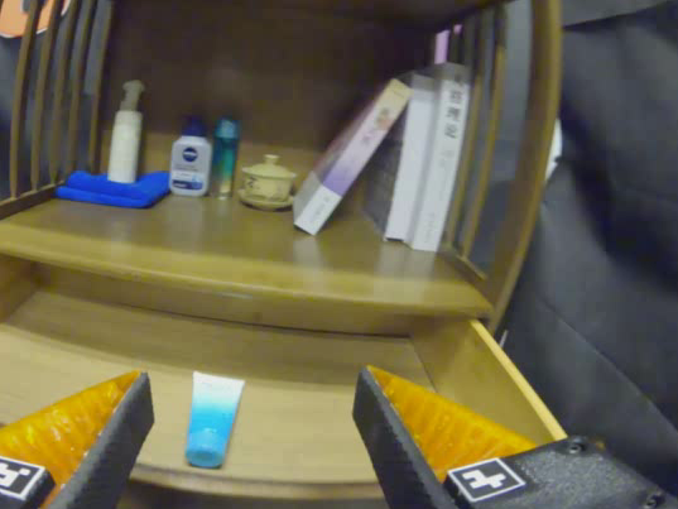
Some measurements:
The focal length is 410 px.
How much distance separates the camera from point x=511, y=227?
352 millimetres

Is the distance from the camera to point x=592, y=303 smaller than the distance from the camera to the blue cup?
I can't find the blue cup in this picture.

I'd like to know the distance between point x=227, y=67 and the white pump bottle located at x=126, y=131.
206 millimetres

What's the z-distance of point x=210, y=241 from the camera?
424 millimetres

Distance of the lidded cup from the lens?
573 millimetres

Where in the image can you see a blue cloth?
x=114, y=190

